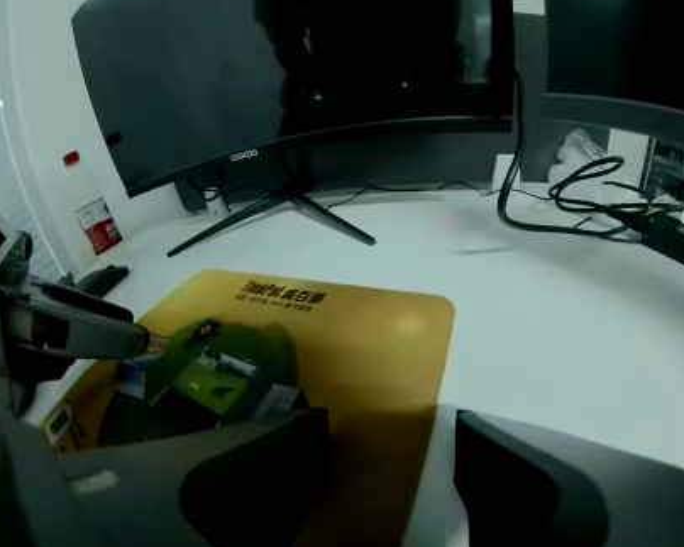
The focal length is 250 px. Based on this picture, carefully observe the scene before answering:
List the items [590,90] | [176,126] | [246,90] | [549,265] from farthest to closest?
[176,126] > [246,90] > [549,265] > [590,90]

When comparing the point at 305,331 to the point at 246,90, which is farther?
the point at 246,90

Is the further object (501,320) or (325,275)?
(325,275)

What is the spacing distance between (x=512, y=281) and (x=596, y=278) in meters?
0.07

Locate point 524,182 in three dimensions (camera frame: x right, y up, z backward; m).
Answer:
(0.253, 0.137, -0.299)

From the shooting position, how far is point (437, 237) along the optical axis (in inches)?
9.47

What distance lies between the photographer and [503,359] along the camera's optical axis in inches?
4.37

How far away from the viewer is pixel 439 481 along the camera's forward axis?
77 mm

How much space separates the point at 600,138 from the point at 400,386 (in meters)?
0.40

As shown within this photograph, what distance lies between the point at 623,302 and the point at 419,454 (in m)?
0.17

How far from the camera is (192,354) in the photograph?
6.85 inches

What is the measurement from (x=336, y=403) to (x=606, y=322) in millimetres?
171

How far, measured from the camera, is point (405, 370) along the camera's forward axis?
4.85 inches

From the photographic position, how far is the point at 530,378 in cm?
9.7

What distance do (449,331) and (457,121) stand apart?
20.5cm

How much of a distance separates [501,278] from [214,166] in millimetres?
371

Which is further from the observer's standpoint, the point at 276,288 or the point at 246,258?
the point at 246,258

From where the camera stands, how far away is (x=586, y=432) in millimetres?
65

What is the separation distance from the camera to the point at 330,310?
0.18 meters

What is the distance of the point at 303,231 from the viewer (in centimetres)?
32.6

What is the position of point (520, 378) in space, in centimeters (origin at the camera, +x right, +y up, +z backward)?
(8.5, -5.1, -9.9)

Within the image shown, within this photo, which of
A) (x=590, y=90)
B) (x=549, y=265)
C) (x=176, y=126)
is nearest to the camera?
(x=590, y=90)

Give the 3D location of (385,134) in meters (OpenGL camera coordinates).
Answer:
(0.040, 0.144, -0.246)
